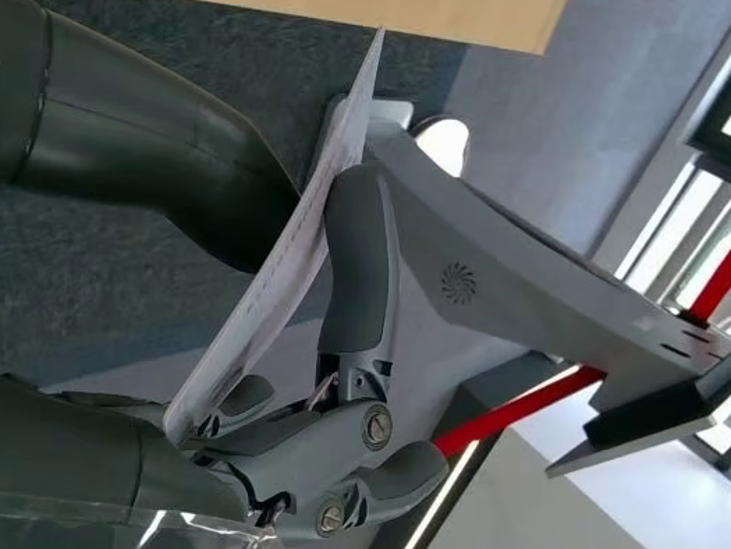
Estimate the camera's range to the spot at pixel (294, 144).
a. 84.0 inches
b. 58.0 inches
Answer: b. 58.0 inches
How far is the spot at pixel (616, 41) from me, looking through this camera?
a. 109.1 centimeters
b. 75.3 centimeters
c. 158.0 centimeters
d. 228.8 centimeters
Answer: d. 228.8 centimeters
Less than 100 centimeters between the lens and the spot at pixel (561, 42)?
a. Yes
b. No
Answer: b. No
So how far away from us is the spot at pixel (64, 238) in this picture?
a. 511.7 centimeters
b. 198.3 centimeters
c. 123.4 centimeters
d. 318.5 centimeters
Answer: c. 123.4 centimeters
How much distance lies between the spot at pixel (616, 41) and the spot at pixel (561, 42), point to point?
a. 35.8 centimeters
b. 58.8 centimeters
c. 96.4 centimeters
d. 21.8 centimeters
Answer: a. 35.8 centimeters
